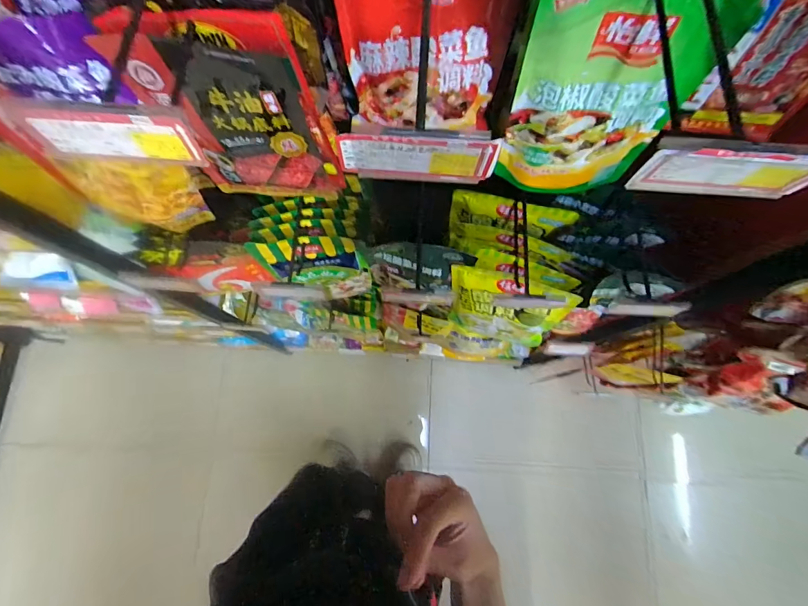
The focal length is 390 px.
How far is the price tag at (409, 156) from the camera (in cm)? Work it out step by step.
Edge pixels: (338, 155), (496, 162)
Real size: about 9.9 cm
Size in pixels = sqrt((496 - 338)^2 + (162 - 155)^2) = 158 px
Depth = focal length * real size / size in pixels = 390 * 9.9 / 158 = 24.4 cm
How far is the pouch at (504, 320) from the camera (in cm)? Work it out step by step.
Edge pixels: (451, 272), (581, 301)
Real size: about 24.0 cm
Size in pixels = sqrt((581 - 451)^2 + (301 - 272)^2) = 133 px
Depth = focal length * real size / size in pixels = 390 * 24.0 / 133 = 70.4 cm
